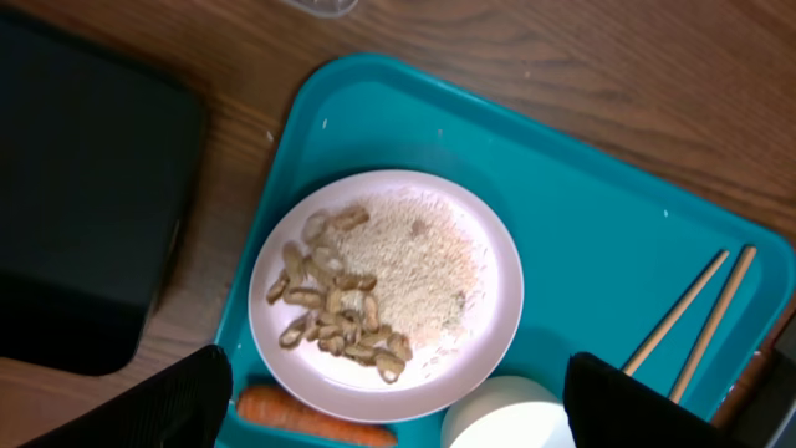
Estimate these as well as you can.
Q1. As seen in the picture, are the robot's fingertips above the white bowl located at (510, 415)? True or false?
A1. True.

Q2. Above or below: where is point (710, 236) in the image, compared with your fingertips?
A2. Above.

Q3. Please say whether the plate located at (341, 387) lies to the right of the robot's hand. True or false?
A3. False.

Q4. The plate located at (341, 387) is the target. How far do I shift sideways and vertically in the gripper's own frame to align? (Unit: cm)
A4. Left by 4.2 cm, down by 16.7 cm.

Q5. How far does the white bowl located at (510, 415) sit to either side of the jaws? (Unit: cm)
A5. Right by 7.8 cm.

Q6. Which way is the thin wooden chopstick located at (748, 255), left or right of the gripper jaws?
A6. Right.

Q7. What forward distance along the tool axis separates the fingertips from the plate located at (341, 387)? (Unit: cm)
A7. 14.3 cm.

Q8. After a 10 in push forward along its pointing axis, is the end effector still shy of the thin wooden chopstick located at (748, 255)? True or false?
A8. False.

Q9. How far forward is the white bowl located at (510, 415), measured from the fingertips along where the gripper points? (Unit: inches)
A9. 4.8 in.

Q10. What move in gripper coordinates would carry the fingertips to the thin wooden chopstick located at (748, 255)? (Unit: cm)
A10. Right by 27.8 cm, down by 9.0 cm, forward by 20.5 cm.

